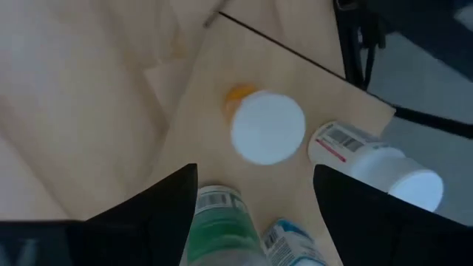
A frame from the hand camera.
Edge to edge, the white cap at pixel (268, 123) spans 4 centimeters.
